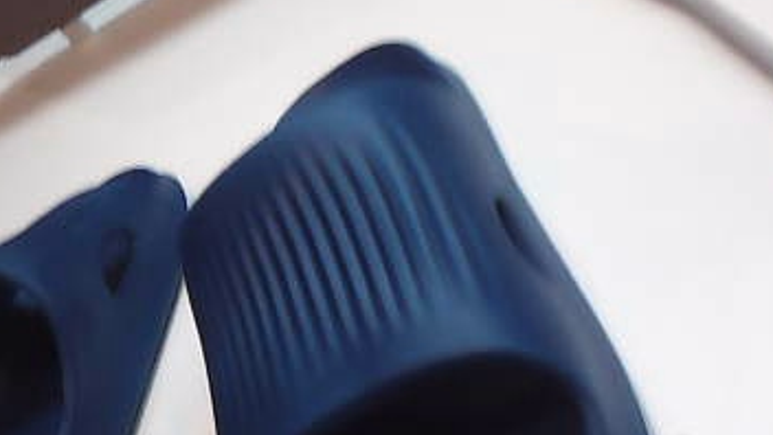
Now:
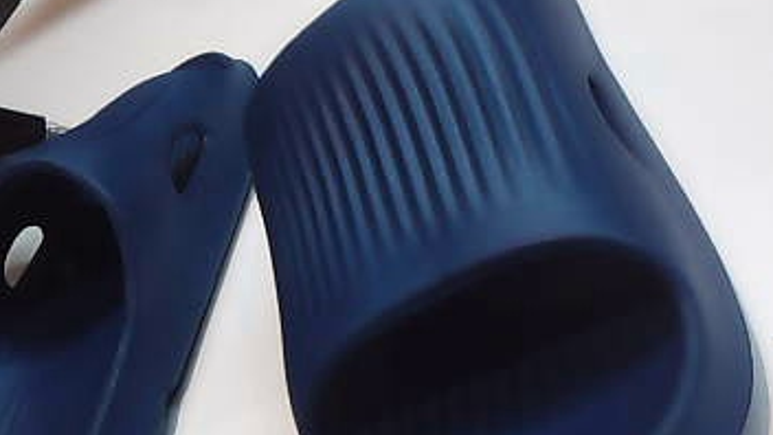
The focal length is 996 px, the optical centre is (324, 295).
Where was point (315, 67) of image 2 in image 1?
[245, 194]
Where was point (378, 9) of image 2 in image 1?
[303, 144]
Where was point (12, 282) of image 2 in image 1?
out of view
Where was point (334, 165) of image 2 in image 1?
[266, 284]
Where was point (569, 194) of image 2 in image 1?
[481, 310]
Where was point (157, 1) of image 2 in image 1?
[95, 115]
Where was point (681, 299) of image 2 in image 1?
[585, 406]
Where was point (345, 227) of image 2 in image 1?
[277, 342]
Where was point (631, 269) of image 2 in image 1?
[540, 377]
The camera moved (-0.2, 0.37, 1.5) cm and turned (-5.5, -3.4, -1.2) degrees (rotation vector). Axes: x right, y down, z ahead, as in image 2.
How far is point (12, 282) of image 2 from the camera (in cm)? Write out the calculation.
In image 1: out of view, so can't triangulate
Depth by eye ≈ 44.4 cm
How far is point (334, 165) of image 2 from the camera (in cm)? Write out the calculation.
In image 1: (266, 284)
Lens distortion: small
Without the rotation = (266, 284) rotated by (5.5, 3.4, 1.2) degrees = (326, 187)
Shift in y = 187 − 165 = 22 px
Pixels from centre = 187 − 295 = -108 px
Depth = (focal length × move down − pixels from centre × move ahead) / shift = (996 × 0.37 − (-108) × 1.5) / 22 = (368.52 − (-162)) / 22 = 530.52 / 22 = 24.1 cm
